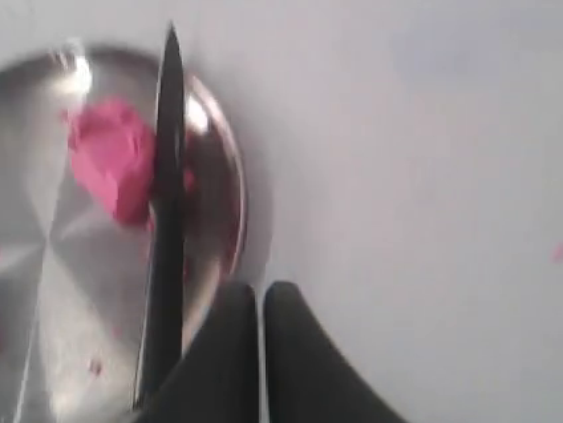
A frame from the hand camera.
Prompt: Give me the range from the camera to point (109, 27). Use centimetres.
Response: About 49.9 cm

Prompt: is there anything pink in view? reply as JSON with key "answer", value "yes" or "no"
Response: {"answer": "yes"}

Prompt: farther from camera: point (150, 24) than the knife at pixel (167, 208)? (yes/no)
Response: Yes

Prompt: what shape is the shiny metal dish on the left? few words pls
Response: round, with a raised rim

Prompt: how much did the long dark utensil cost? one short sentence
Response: Can't tell its price from the photo.

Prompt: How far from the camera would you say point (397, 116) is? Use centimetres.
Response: About 41.8 cm

